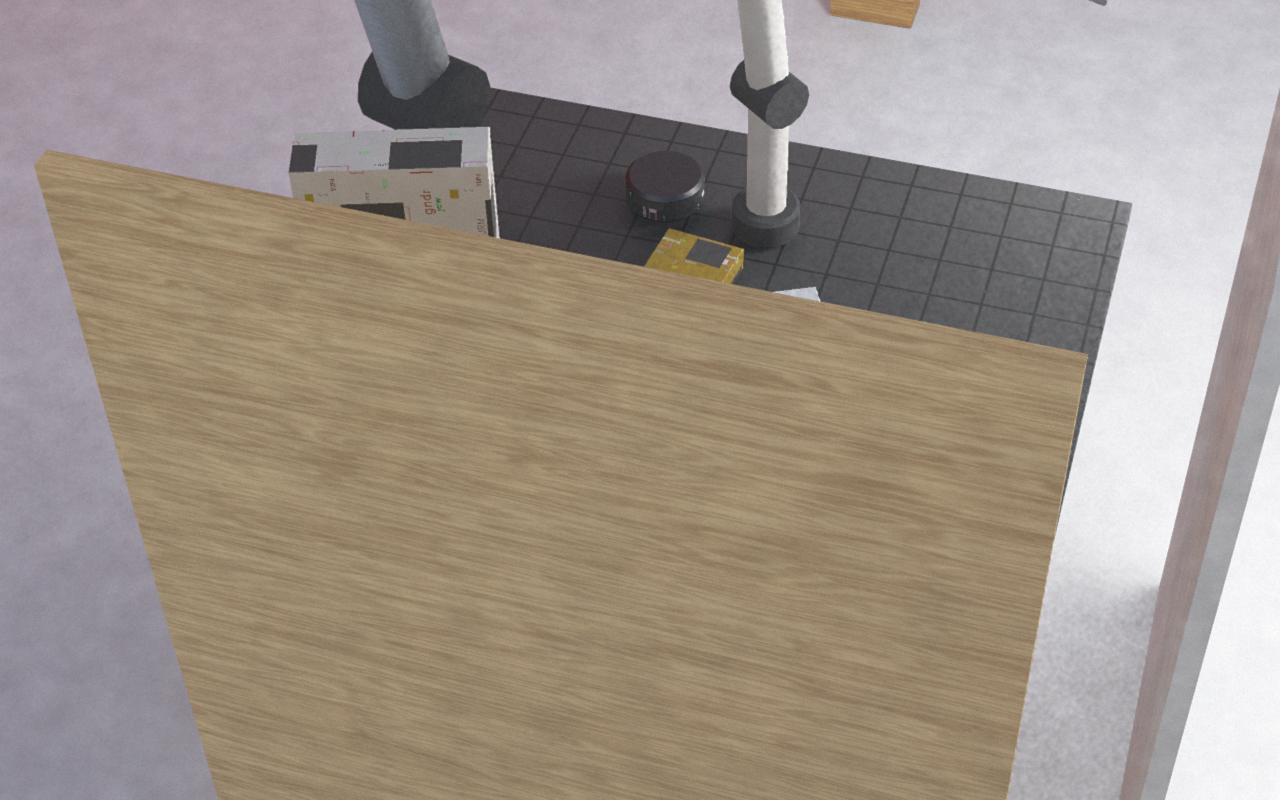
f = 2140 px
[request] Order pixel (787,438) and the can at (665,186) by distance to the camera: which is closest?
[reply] Pixel (787,438)
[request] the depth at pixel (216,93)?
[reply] 3.47 m
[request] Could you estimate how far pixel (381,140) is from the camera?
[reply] 1.92 m
